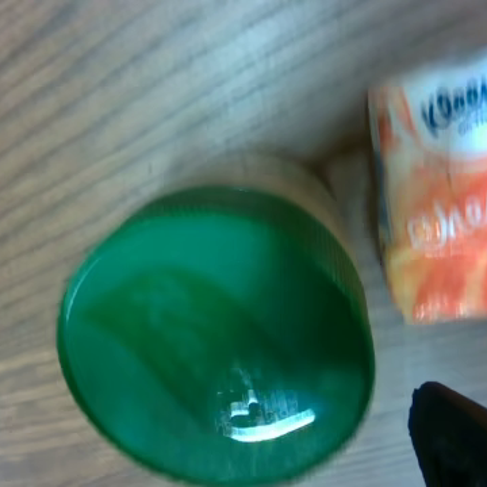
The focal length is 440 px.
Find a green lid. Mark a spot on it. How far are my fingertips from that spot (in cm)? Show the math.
Where the fingertips would meet: pixel (202, 403), depth ≈ 9.5 cm
Green lid: pixel (214, 340), depth ≈ 8.6 cm
Ahead = object depth - fingertip depth = 8.6 - 9.5 = -0.9 cm
Right of the fingertips ≈ 0.2 cm
Down from the fingertips ≈ -1.5 cm
Total distance = sqrt(ahead^2 + right^2 + down^2) = sqrt((-0.9)^2 + 0.2^2 + (-1.5)^2) = 1.8 cm
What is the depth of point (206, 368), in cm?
8.8
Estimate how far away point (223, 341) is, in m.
0.086
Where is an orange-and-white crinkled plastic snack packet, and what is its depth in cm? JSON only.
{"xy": [482, 119], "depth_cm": 11.3}
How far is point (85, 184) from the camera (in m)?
0.173
